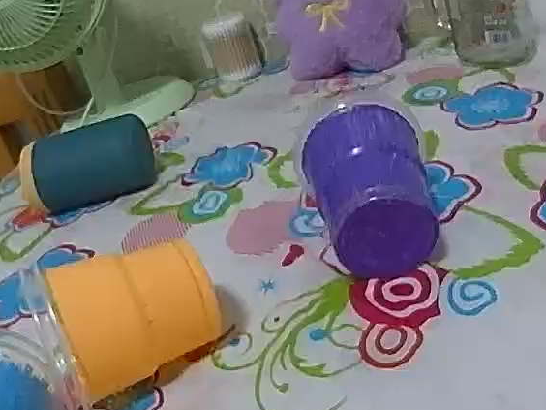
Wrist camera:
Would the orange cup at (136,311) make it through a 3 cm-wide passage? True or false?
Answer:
false
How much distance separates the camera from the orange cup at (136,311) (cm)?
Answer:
25.6 cm
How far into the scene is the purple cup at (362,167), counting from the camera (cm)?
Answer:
27.6 cm
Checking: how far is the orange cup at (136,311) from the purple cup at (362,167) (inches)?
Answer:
5.0 in
